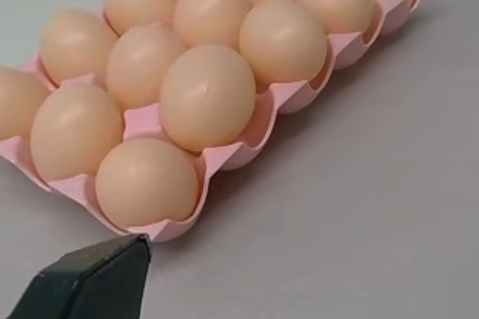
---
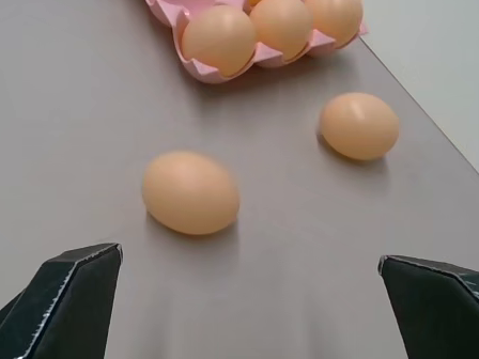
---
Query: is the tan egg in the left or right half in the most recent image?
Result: right
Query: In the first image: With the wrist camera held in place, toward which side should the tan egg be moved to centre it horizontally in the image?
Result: right
